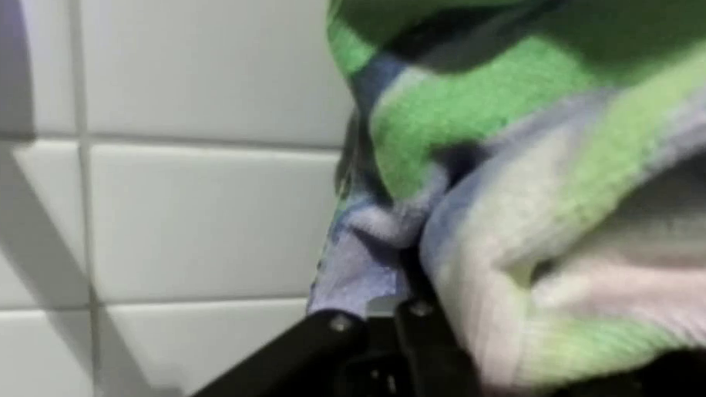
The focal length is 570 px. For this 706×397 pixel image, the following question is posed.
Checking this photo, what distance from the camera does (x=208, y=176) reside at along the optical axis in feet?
0.695

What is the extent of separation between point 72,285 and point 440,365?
18.0cm

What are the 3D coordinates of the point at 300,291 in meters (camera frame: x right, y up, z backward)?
(-0.024, -0.043, -0.259)

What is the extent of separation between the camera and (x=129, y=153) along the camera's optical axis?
198 millimetres

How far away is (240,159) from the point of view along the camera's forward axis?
0.211 meters

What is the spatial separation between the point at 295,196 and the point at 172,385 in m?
0.121

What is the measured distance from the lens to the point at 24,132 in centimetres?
18.8

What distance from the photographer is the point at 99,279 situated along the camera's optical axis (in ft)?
0.742

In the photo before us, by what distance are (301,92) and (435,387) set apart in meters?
0.138

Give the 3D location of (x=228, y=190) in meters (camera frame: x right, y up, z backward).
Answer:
(-0.048, 0.003, -0.217)

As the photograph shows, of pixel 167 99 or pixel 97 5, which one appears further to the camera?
pixel 167 99

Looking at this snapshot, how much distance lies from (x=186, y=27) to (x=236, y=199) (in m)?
0.068

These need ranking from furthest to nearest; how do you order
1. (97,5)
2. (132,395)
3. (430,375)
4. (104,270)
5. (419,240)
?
(132,395)
(104,270)
(97,5)
(419,240)
(430,375)

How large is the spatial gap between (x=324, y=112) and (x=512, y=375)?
0.134m

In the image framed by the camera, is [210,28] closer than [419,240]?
No

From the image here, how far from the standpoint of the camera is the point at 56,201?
0.205m

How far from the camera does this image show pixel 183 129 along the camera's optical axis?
19.8 cm

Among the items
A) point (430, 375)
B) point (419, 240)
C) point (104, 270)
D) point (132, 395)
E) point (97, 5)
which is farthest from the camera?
point (132, 395)

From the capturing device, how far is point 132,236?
21.9 centimetres

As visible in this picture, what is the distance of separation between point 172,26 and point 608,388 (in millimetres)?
156

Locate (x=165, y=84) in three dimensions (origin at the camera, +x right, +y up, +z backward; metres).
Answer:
(-0.062, 0.038, -0.188)

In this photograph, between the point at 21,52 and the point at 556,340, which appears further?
the point at 21,52

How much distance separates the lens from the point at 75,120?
191 mm
